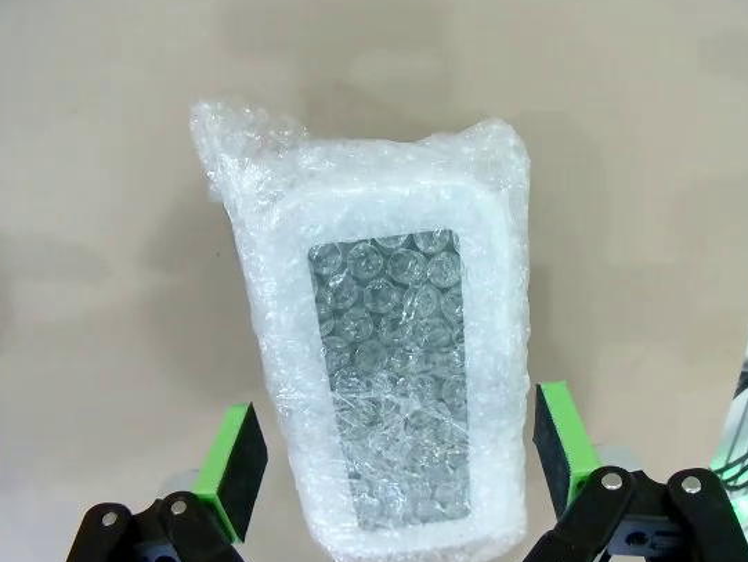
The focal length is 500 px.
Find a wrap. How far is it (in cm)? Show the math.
Location: (390, 368)
Edge pixels: (256, 336), (527, 336)
Size in the image = 527 - 256 = 271 px
Actual size ≈ 7.9 cm
Distance from the camera = focal length · actual size / size in the image = 500 · 7.9 / 271 = 14.6 cm
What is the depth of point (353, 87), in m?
0.171
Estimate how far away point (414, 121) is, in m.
0.177
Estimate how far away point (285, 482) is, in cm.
22.2
